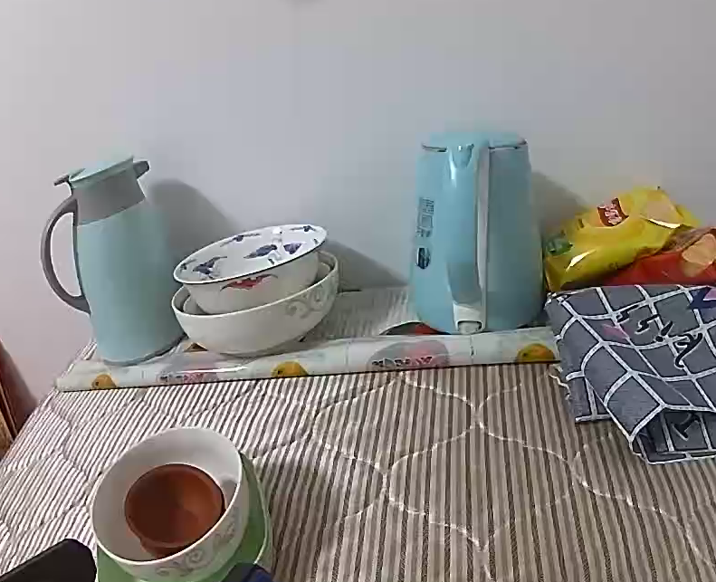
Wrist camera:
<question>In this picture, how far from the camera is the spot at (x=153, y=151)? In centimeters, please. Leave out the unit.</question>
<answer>70.7</answer>
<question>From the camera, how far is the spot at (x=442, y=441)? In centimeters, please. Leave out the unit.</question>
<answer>45.8</answer>
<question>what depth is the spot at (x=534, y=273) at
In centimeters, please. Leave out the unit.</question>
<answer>57.0</answer>
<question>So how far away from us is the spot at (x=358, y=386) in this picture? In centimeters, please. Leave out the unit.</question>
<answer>54.5</answer>
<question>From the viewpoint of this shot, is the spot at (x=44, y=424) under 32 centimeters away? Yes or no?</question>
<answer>no</answer>
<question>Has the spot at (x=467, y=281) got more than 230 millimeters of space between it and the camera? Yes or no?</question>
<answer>yes</answer>
